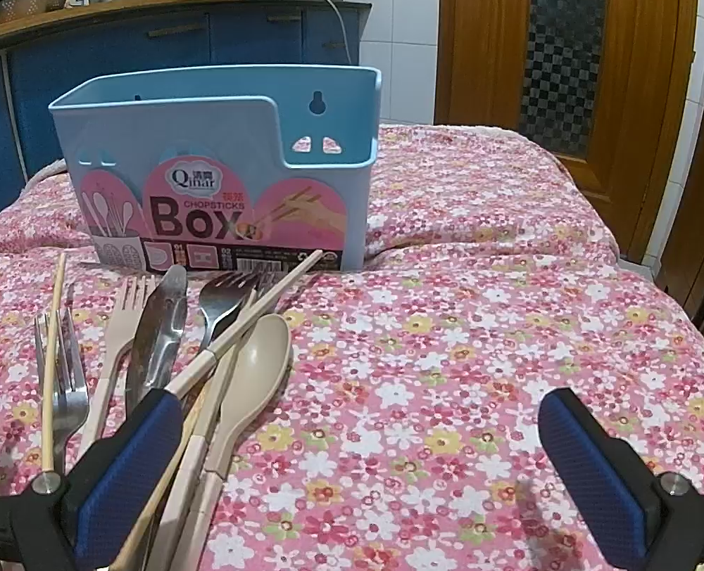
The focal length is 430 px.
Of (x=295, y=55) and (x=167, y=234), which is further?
(x=295, y=55)

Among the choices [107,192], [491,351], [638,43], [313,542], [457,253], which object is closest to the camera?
[313,542]

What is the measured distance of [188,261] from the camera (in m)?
0.25

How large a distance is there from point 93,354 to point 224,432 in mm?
94

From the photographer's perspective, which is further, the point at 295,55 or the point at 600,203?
the point at 600,203

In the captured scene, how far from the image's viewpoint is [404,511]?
12.6 cm

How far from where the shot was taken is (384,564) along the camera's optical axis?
11.1 centimetres

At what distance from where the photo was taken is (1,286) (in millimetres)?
232

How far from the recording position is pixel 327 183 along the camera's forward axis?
215 mm

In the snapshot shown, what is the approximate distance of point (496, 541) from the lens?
4.50 inches

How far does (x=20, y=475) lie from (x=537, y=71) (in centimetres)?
150.4

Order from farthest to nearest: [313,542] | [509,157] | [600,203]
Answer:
[600,203] → [509,157] → [313,542]

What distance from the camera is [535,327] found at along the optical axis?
0.20 metres

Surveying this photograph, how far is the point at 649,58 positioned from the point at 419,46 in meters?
0.80

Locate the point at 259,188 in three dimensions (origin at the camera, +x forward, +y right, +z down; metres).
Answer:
(0.216, -0.048, -0.050)

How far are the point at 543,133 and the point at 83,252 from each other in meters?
1.40

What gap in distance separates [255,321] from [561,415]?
13.7 centimetres

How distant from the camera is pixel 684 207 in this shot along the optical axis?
103.7 centimetres

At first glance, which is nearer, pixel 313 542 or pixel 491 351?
pixel 313 542

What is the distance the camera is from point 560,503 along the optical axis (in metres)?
0.12

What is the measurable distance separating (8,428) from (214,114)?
177 mm

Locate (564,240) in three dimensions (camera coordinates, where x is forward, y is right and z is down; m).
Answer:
(0.288, 0.156, -0.032)

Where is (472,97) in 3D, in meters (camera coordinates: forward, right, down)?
(1.312, 0.404, -0.629)
